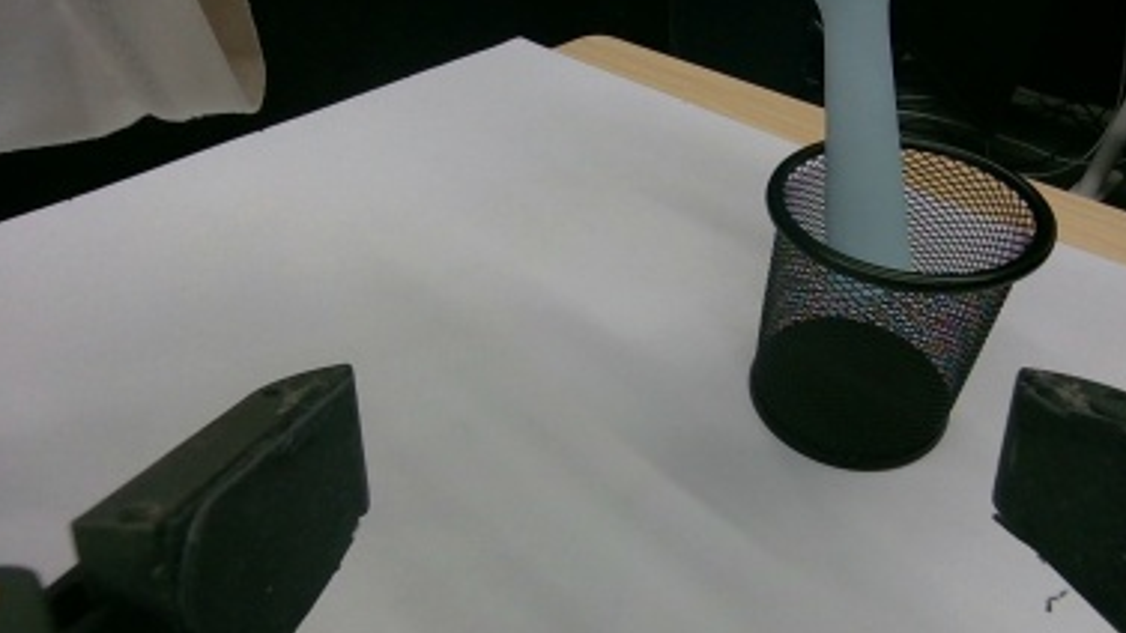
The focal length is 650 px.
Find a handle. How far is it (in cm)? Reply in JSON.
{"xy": [864, 129], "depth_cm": 23.1}
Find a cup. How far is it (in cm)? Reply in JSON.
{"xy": [900, 309], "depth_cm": 19.5}
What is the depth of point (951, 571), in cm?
22.4
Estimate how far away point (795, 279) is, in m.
0.215
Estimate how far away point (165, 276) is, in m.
0.354
